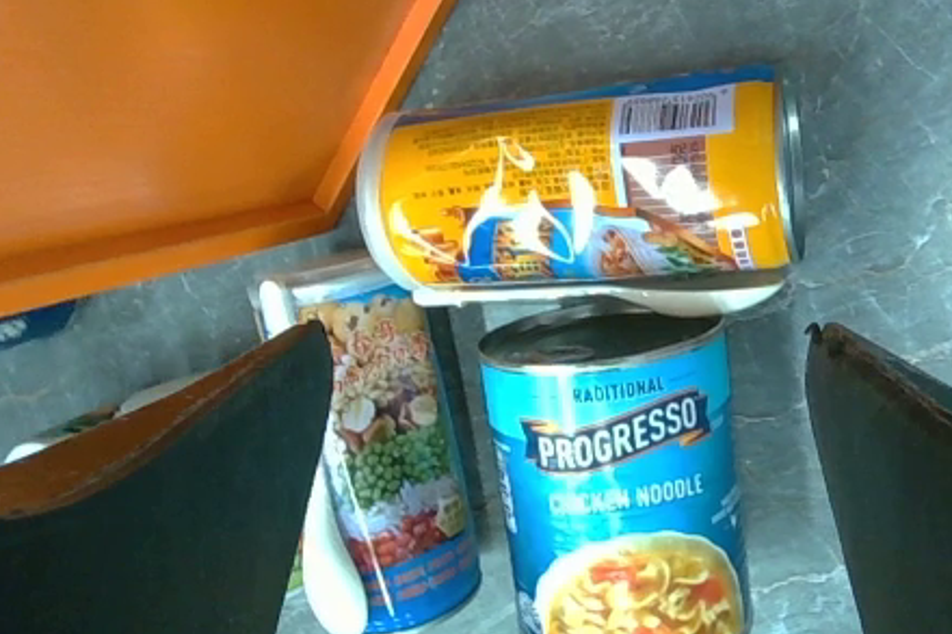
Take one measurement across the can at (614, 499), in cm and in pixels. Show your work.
Real span ≈ 7.6 cm
Endpoints: (504, 512), (736, 486)
Apparent span = sqrt((736 - 504)^2 + (512 - 486)^2) = 233 px
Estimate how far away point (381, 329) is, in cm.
31.2
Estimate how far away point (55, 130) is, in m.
0.209
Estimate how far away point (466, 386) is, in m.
0.361
